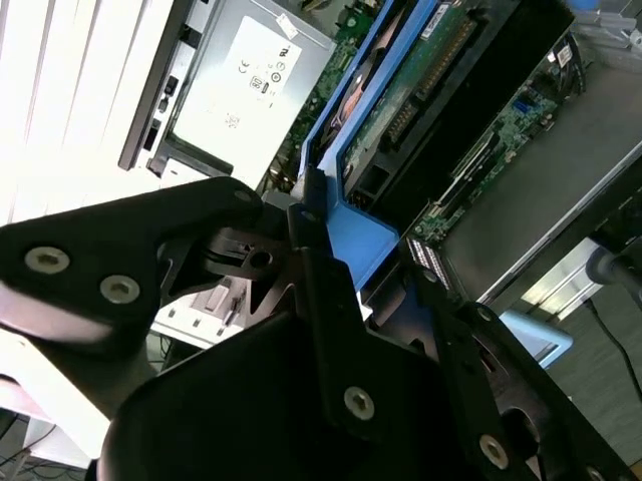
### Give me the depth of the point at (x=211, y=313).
About 584 mm.

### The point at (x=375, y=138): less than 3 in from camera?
No

